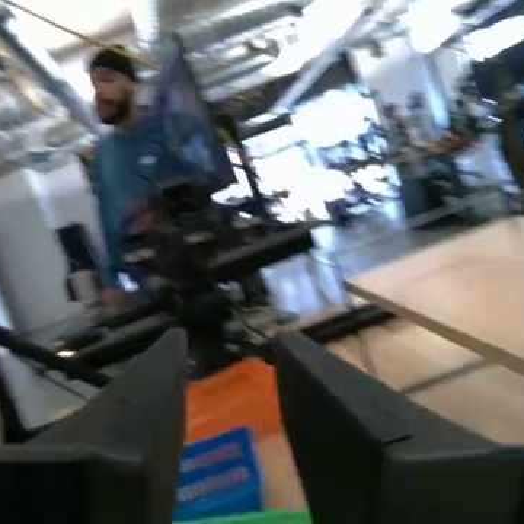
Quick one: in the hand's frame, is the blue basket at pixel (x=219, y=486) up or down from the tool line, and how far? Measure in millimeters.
down 304 millimeters

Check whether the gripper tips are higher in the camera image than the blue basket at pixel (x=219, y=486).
yes

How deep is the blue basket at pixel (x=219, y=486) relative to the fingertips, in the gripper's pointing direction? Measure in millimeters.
254 millimeters

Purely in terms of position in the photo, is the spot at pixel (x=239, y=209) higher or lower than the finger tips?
higher

